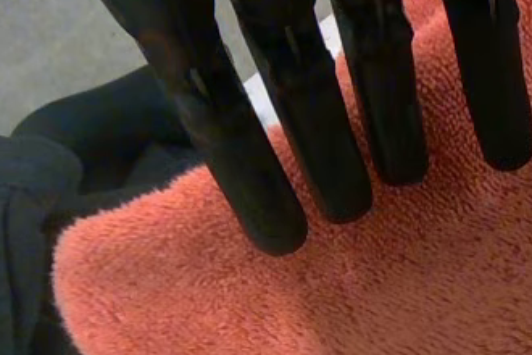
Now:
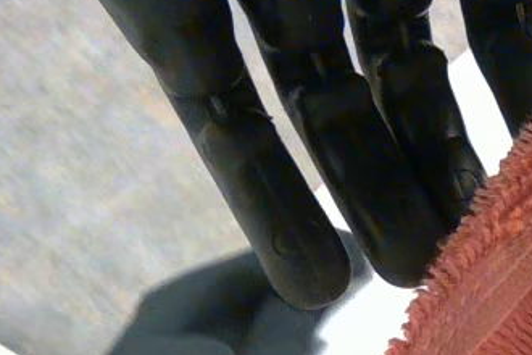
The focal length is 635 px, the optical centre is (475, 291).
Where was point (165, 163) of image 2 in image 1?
[79, 33]
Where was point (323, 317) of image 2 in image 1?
hidden
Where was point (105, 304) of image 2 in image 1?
hidden
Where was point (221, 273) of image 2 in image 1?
[94, 106]
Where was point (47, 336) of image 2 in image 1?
out of view
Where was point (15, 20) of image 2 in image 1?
out of view
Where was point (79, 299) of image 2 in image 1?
out of view
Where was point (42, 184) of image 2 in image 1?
out of view
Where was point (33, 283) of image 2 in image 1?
out of view
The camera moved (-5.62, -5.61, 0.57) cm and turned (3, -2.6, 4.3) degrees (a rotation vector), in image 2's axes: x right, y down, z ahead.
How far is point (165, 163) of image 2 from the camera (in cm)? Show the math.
Match in image 1: (79, 33)
Lens distortion: too large to triangulate
Estimated depth ≈ 58.0 cm
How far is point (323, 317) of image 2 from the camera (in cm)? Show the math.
Match in image 1: hidden, so can't triangulate
Estimated depth ≈ 41.0 cm
